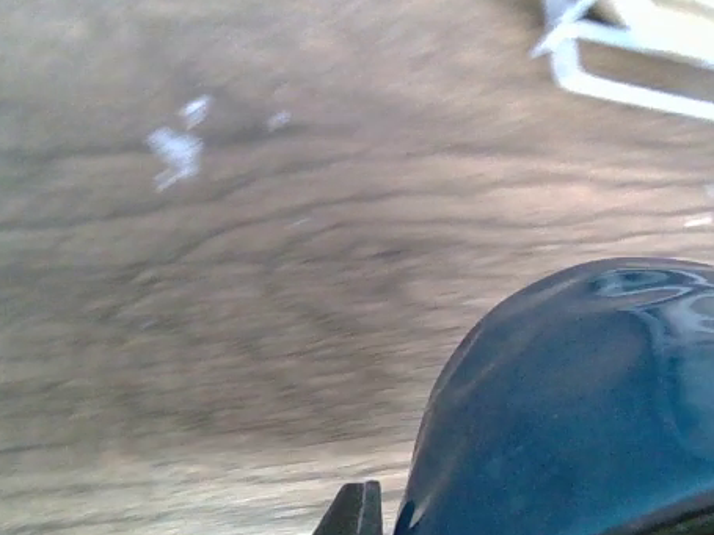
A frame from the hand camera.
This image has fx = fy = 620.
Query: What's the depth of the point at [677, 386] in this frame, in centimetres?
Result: Roughly 6.4 centimetres.
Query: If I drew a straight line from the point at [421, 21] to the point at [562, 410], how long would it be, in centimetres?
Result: Roughly 18.7 centimetres.
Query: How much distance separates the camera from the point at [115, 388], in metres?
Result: Roughly 0.163 metres.
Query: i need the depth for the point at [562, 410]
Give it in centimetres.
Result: Roughly 7.2 centimetres.
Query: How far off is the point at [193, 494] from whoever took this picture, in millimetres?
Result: Roughly 163 millimetres.
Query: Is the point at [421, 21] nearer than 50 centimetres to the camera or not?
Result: Yes.
